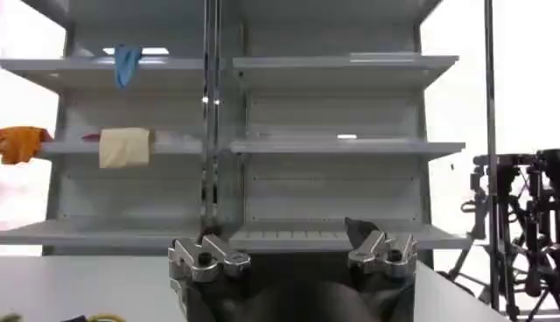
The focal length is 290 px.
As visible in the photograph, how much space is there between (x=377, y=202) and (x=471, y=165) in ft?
1.64

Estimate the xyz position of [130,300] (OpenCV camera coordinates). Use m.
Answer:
(-0.227, 0.198, 0.426)

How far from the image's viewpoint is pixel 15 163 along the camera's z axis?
111.7cm

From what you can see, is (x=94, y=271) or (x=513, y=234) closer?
(x=94, y=271)

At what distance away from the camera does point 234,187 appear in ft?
4.15

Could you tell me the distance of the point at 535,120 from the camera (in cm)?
155.7

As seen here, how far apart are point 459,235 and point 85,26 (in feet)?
6.95

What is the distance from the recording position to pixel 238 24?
136.3cm

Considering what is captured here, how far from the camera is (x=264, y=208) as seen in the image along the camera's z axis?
1.47m

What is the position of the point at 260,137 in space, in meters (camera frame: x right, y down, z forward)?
(-0.121, -0.149, 1.507)

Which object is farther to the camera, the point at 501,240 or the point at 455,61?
the point at 455,61

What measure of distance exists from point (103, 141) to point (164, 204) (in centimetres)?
47.2

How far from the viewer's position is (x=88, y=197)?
1485 millimetres

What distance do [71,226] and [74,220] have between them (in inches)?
5.63

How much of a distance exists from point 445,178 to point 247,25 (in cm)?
129.2

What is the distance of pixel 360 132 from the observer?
1494mm

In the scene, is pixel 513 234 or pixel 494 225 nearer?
pixel 494 225

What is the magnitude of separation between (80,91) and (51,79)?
0.652 ft

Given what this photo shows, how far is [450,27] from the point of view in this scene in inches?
59.52

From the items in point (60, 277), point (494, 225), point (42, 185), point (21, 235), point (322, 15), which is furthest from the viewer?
point (42, 185)

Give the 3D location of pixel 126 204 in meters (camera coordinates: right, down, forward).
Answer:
(-0.807, 0.193, 1.481)

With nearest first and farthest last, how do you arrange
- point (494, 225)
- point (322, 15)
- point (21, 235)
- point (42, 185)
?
point (494, 225)
point (21, 235)
point (322, 15)
point (42, 185)

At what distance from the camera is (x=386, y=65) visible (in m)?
1.12
